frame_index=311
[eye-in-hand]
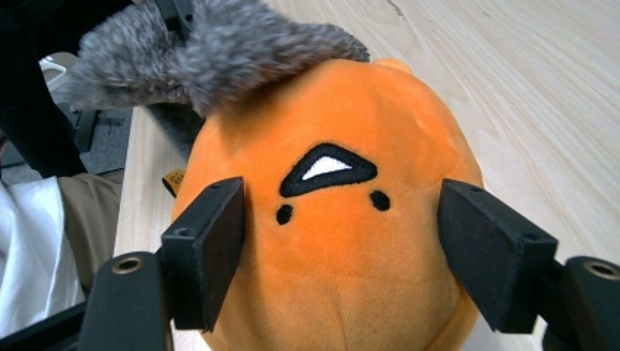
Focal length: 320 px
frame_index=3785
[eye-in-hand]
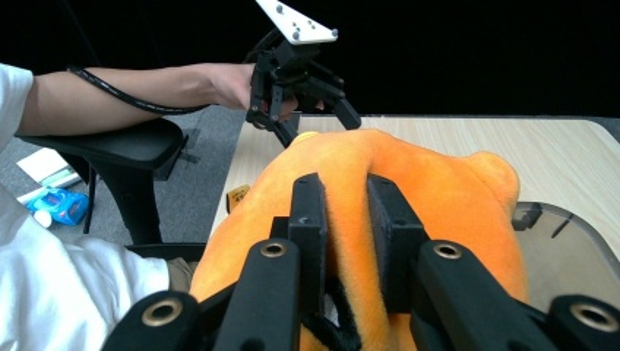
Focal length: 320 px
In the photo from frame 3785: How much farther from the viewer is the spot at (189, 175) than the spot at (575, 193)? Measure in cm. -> The spot at (189, 175) is 97.0 cm farther back.
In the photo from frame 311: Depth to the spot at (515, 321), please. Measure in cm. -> Roughly 6.7 cm from the viewpoint.
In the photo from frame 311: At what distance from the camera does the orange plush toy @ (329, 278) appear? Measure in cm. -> About 8.0 cm.
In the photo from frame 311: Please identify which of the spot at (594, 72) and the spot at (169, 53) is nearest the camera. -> The spot at (169, 53), by the look of it.
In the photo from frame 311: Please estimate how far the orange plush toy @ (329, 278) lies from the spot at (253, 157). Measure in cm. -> ~4.2 cm
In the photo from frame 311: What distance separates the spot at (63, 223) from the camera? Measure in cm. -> About 27.3 cm from the camera.
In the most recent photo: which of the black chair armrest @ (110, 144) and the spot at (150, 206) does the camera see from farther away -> The spot at (150, 206) is further away.
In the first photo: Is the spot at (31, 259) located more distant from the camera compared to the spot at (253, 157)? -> Yes
